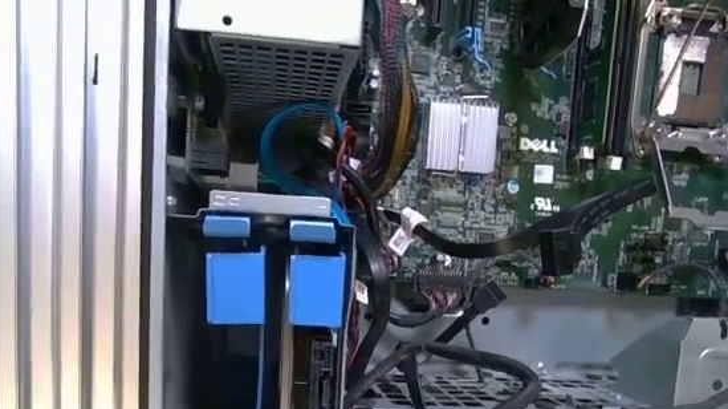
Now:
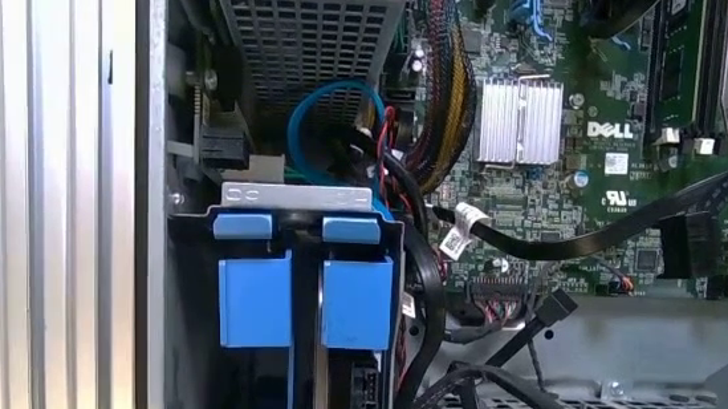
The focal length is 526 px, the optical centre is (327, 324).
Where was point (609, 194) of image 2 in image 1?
[537, 200]
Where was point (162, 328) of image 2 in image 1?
[161, 307]
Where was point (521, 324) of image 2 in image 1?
[460, 311]
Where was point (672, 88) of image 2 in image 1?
[589, 112]
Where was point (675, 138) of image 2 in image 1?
[590, 155]
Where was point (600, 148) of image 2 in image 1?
[530, 160]
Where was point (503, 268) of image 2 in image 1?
[446, 262]
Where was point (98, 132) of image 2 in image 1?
[84, 129]
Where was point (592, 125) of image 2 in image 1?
[523, 140]
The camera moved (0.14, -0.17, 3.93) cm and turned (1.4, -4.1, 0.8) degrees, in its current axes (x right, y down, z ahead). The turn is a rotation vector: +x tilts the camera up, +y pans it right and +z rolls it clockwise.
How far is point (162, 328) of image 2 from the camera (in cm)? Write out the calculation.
Match in image 1: (161, 307)
Lens distortion: small
With the camera's turn undone = (161, 307) rotated by (-1.4, 4.1, -0.8) degrees = (201, 322)
Shift in x = 201 - 162 = 39 px
Pixels from centre = 201 - 327 = -126 px
Depth = (focal length * move right - pixels from centre * move ahead) / shift = (526 * 0.14 - (-126) * 3.93) / 39 = (73.64 - (-495.18)) / 39 = 568.82 / 39 = 14.6 cm
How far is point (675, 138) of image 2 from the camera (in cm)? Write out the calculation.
Match in image 1: (590, 155)
Lens distortion: small
With the camera's turn undone = (590, 155) rotated by (-1.4, 4.1, -0.8) degrees = (634, 159)
Shift in x = 634 - 675 = -41 px
Pixels from centre = 634 - 327 = 307 px
Depth = (focal length * move right - pixels from centre * move ahead) / shift = (526 * 0.14 - 307 * 3.93) / (-41) = (73.64 - 1206.51) / (-41) = -1132.87 / (-41) = 27.6 cm
